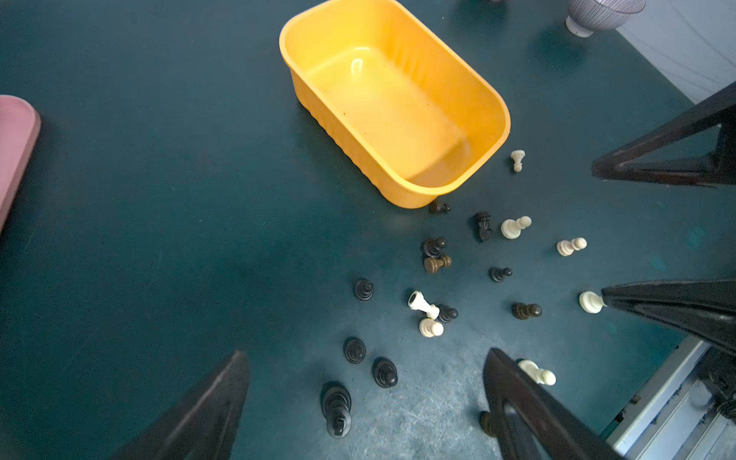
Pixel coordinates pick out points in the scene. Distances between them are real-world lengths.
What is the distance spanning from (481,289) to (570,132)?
0.269m

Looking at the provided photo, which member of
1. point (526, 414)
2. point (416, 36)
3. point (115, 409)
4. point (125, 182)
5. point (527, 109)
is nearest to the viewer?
point (526, 414)

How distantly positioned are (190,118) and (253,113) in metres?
0.067

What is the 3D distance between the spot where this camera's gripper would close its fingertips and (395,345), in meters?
0.159

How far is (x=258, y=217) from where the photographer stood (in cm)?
26.5

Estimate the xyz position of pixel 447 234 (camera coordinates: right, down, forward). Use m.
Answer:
(0.091, 0.012, 0.286)

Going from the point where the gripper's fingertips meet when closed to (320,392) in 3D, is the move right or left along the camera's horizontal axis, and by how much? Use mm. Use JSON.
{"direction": "left", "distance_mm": 38}

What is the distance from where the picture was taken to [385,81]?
0.345 metres

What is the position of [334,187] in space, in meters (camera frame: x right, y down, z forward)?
(-0.034, -0.038, 0.288)

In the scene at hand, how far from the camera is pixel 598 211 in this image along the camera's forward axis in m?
0.325

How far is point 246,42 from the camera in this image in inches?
13.38

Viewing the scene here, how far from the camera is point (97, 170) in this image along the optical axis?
25.8cm

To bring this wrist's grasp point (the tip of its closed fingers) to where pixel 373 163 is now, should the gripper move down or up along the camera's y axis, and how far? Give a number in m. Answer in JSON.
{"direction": "up", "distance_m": 0.104}

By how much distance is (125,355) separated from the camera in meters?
0.210

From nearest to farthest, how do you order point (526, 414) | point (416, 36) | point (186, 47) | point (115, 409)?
point (526, 414) → point (115, 409) → point (416, 36) → point (186, 47)

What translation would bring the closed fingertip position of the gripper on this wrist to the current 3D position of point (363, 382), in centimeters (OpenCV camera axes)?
(-0.1, 8.1, 13.3)

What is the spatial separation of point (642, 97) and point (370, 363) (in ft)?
1.857

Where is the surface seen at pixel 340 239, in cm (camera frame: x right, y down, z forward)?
(-2.5, 1.5, 26.9)

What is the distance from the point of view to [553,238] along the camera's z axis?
11.94 inches

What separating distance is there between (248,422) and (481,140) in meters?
0.344

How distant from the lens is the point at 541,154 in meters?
0.343

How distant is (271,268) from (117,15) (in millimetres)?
372

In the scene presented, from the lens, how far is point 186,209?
257 mm

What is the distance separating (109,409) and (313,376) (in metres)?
0.154

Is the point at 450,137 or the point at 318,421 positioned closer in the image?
the point at 318,421

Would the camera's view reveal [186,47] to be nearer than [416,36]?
No

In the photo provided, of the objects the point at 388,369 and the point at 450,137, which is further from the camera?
the point at 450,137
